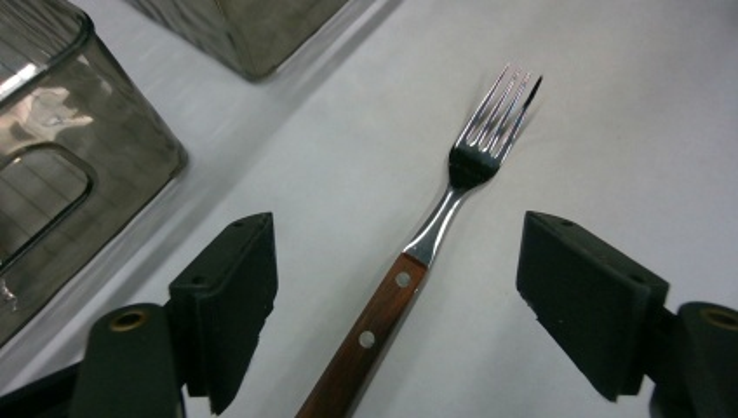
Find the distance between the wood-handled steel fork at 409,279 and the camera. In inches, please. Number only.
6.0
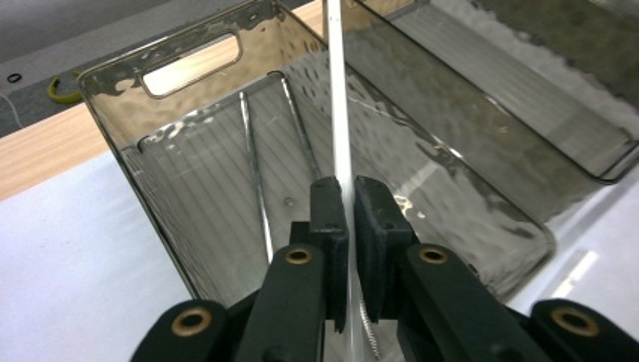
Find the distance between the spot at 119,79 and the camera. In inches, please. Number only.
9.4
